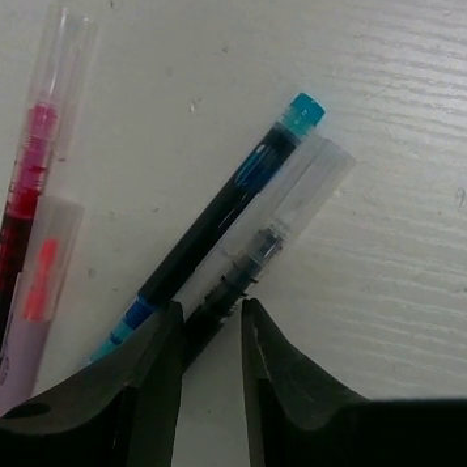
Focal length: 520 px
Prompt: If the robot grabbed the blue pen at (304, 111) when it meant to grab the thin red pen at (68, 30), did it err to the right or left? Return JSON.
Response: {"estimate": "right"}

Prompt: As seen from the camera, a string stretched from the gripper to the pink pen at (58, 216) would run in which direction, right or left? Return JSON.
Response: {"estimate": "left"}

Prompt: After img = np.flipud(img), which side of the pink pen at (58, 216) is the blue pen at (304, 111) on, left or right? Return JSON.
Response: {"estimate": "right"}

